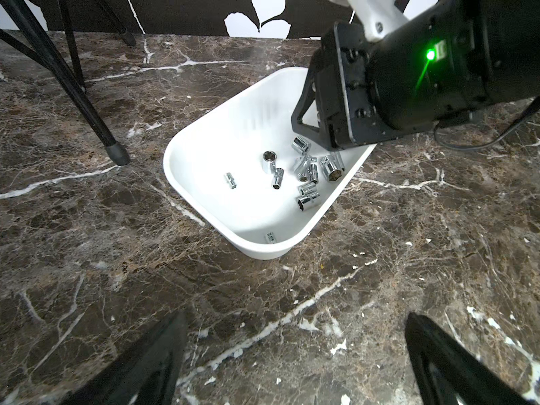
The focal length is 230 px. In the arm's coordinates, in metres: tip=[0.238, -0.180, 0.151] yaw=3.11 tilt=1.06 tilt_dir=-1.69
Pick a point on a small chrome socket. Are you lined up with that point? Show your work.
Small chrome socket: pixel (269, 156)
Going straight down, the gripper lands at: (274, 341)
Offset right in the image ≈ -0.019 m
Offset up in the image ≈ 0.192 m
Image right, in the arm's axes = (cos(yaw), sin(yaw)) = (cos(3.11), sin(3.11)) = (-1.000, 0.032)
Image up, in the arm's axes = (-sin(yaw), cos(yaw)) = (-0.032, -1.000)
Move = offset right * image right + offset up * image up = -0.019 * (-1.000, 0.032) + 0.192 * (-0.032, -1.000) = (0.013, -0.193) m
Target = tip + move = (0.238, -0.180) + (0.013, -0.193) = (0.251, -0.373) m
Length of the move = sqrt(0.013^2 + (-0.193)^2) = 0.193 m
Lined up (within 0.02 m)? 0.193 >= 0.02, so no
